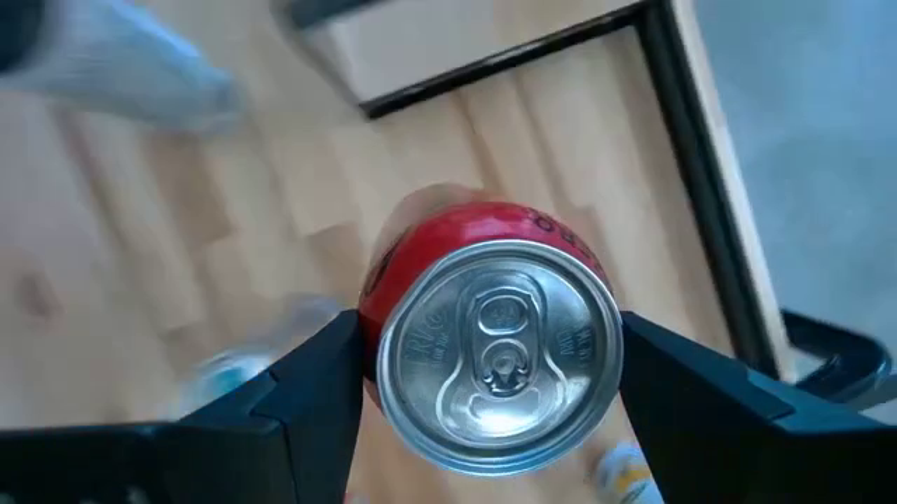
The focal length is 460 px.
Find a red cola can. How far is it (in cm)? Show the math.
Position in the image: (494, 329)
Opposite edges: (375, 380), (610, 295)
Apparent size = √((610 - 375)² + (380 - 295)²) = 250 px
Physical size ≈ 5.1 cm
Depth = focal length × physical size / apparent size = 460 × 5.1 / 250 = 9.4 cm
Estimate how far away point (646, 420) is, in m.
0.087
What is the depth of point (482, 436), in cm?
9.6
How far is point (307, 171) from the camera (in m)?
0.324
